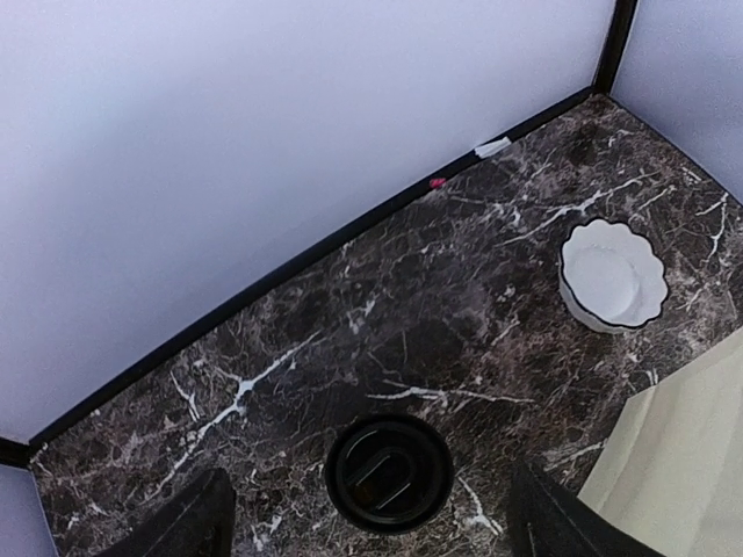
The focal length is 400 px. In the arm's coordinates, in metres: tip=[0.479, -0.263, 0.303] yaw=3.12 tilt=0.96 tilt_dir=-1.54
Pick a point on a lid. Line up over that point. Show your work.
Lid: at (389, 474)
Where the gripper would land: (392, 494)
Gap right in the picture: about -0.001 m
Gap up in the picture: about 0.014 m
Picture right, in the arm's axes = (cos(yaw), sin(yaw)) = (cos(3.12), sin(3.12)) = (-1.000, 0.022)
Picture up, in the arm's axes = (-sin(yaw), cos(yaw)) = (-0.022, -1.000)
Move = gap right * picture right + gap up * picture up = -0.001 * (-1.000, 0.022) + 0.014 * (-0.022, -1.000) = (0.001, -0.014) m
New position = tip + move = (0.479, -0.263) + (0.001, -0.014) = (0.480, -0.277) m
Distance to move = sqrt(0.001^2 + (-0.014)^2) = 0.014 m
Lined up before moving (within 0.02 m)? 0.014 < 0.02, so yes
